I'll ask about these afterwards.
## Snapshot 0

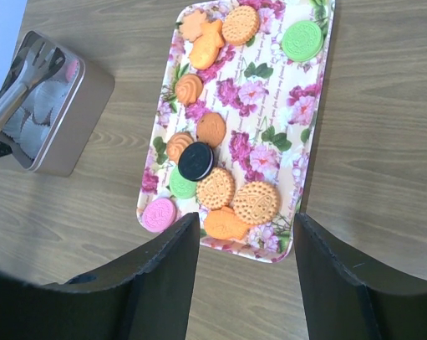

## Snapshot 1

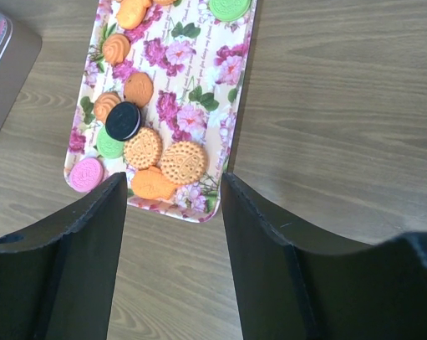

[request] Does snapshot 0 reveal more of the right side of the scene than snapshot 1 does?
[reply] no
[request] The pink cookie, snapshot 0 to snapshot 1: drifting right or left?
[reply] left
